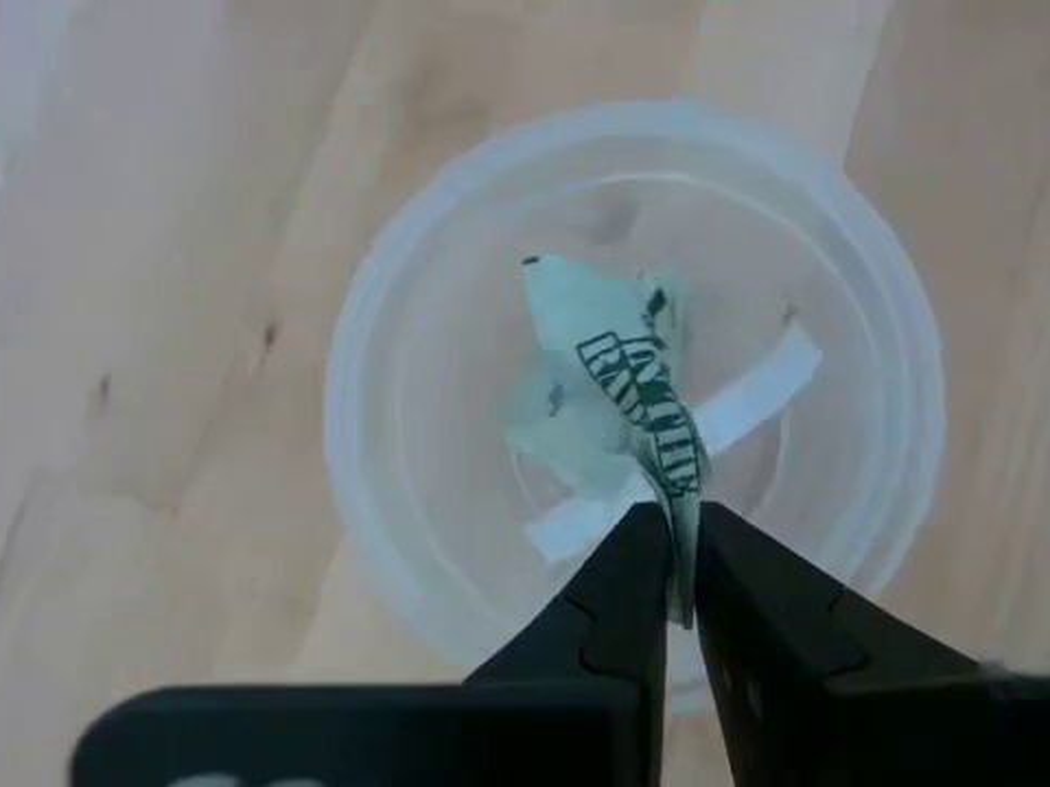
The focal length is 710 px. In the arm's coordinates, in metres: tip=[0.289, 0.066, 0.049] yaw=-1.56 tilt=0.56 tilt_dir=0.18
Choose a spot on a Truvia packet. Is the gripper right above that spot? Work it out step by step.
Truvia packet: pixel (613, 394)
Spot straight below the gripper: (678, 530)
Error right in the picture ≈ -0.009 m
Error up in the picture ≈ 0.019 m
Picture right, in the arm's axes = (cos(yaw), sin(yaw)) = (cos(-1.56), sin(-1.56)) = (0.011, -1.000)
Picture up, in the arm's axes = (-sin(yaw), cos(yaw)) = (1.000, 0.011)
Move = error right · picture right + error up · picture up = -0.009 · (0.011, -1.000) + 0.019 · (1.000, 0.011) = (0.019, 0.009) m
Goal = tip + move = (0.289, 0.066) + (0.019, 0.009) = (0.308, 0.075) m
Distance to move = √(0.019² + 0.009²) = 0.021 m
Lined up (within 0.02 m)? 0.021 ≥ 0.02, so no
